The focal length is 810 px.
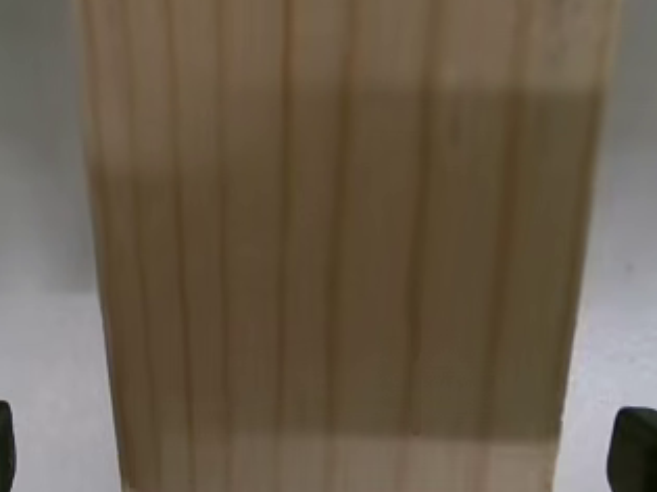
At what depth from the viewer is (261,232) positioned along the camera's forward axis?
0.213ft

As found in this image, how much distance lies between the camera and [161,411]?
68 mm

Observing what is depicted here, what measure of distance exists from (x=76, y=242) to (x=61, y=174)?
11 mm

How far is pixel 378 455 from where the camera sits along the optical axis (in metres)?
0.071

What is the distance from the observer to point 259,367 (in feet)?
0.222

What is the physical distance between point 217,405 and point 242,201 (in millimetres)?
18

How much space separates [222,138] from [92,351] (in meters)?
0.079

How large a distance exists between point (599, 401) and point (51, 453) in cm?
9.6

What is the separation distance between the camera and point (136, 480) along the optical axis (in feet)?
0.229

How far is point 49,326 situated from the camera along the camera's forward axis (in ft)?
0.419

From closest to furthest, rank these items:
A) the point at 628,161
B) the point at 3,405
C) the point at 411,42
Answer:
the point at 411,42 < the point at 3,405 < the point at 628,161

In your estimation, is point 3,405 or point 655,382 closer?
point 3,405

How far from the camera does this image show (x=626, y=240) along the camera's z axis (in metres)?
0.132

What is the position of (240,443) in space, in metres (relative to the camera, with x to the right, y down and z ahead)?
(-0.008, 0.017, 0.069)

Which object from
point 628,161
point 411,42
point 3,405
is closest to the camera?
point 411,42

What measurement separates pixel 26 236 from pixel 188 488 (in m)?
0.066

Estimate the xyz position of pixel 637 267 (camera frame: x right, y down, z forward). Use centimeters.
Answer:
(4.9, 0.4, 13.4)

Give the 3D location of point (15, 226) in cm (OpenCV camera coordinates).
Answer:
(-4.8, -0.3, 12.1)

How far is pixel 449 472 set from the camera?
0.235 feet

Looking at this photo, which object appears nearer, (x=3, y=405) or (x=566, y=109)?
(x=566, y=109)

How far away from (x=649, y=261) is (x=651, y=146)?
0.019 metres

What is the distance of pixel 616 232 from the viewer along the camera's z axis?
0.431 feet

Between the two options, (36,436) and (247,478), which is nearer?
(247,478)
